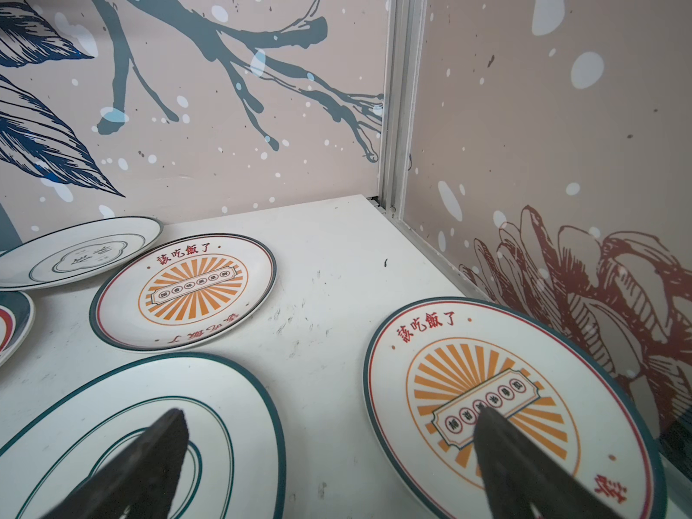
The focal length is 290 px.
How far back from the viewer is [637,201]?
0.220 meters

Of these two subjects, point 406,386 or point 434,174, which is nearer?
point 406,386

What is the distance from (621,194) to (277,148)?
0.410m

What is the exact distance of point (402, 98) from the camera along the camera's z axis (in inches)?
18.03

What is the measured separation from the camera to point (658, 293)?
0.221 meters

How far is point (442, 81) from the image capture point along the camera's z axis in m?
0.383

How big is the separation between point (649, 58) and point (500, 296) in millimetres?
237

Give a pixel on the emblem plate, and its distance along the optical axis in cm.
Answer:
(52, 448), 18.4 cm

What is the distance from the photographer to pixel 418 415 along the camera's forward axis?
21.0cm

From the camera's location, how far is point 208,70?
38.0cm

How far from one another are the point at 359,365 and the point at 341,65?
15.77 inches

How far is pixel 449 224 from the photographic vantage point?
42.5cm

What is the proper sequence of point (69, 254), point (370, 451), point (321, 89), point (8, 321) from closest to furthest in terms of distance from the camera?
1. point (370, 451)
2. point (8, 321)
3. point (69, 254)
4. point (321, 89)

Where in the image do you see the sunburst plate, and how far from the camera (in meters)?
[435,360], 0.246 meters

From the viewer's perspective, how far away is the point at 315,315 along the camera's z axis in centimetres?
29.0

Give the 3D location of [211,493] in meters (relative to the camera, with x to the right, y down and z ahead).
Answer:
(-0.082, 0.132, 0.174)

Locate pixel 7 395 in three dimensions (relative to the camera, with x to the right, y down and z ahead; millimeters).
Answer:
(-266, 100, 217)

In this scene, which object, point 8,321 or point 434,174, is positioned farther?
point 434,174

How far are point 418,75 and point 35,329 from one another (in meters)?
0.539
